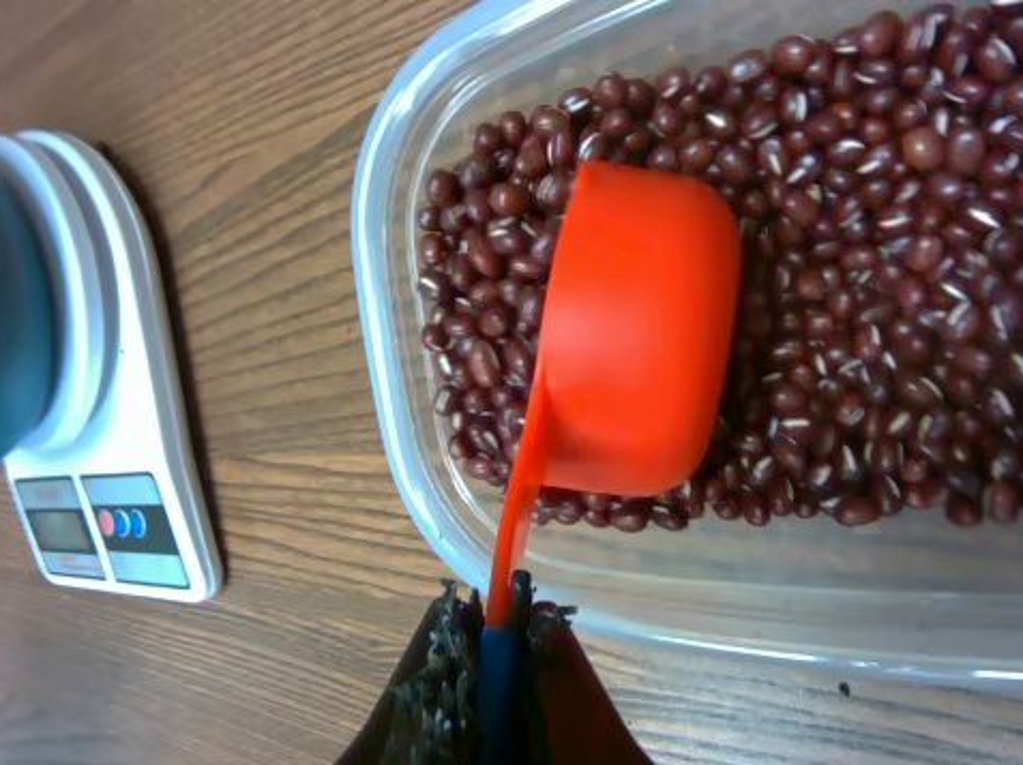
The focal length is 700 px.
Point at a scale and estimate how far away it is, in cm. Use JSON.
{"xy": [99, 468], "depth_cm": 31.8}
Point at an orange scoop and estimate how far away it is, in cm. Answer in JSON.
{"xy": [638, 322], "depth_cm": 11.1}
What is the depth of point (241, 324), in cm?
28.5
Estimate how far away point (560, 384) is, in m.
0.111
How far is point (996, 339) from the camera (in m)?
0.123
